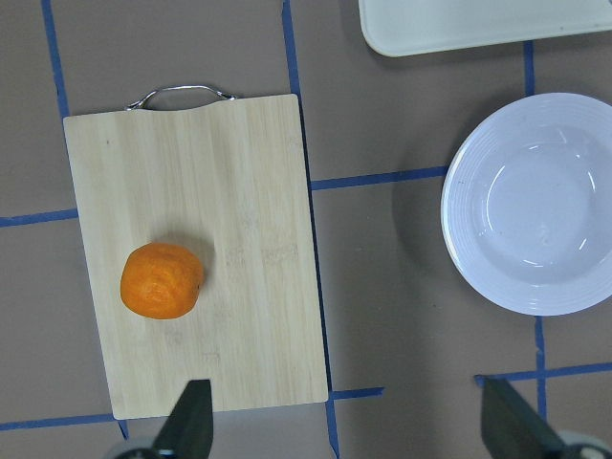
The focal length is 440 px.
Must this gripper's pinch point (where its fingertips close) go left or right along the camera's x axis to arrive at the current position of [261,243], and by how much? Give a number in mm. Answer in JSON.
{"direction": "left", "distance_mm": 62}

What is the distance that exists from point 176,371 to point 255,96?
31.1 centimetres

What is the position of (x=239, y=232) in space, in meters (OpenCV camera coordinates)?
(-0.073, 0.002, 0.470)

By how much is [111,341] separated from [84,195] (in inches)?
6.37

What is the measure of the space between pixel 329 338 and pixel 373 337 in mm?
49

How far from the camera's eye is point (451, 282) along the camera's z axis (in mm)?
483

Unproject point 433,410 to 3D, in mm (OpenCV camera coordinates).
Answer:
(142, 204, 504)

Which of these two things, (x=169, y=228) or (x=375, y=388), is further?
(x=375, y=388)

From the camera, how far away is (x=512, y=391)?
0.134m

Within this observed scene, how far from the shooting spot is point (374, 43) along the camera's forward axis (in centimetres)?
44.2

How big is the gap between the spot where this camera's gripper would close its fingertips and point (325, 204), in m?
0.322

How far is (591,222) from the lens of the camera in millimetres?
464

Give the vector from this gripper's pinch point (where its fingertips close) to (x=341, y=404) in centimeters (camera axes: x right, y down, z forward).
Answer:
(2.5, 13.8, 34.2)

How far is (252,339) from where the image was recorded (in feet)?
1.596

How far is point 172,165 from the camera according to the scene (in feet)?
1.512

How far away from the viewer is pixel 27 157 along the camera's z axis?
1.525 ft

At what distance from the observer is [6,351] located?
1.627 ft

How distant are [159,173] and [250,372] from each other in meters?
0.236

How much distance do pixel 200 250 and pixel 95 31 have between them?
0.245 metres

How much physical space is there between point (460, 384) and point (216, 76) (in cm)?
42.7

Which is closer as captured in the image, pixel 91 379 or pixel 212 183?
pixel 212 183

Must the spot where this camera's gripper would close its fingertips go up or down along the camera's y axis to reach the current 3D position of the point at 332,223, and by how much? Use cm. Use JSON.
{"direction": "up", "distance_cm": 6.6}

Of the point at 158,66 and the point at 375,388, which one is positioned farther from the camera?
the point at 375,388

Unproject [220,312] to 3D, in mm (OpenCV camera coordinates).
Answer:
(-96, 88, 482)

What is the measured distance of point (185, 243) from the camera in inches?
18.58
